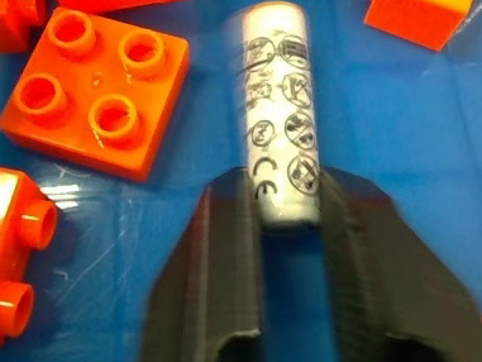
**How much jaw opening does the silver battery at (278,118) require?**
0.015 meters

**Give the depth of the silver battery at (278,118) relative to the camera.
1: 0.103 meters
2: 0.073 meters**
1

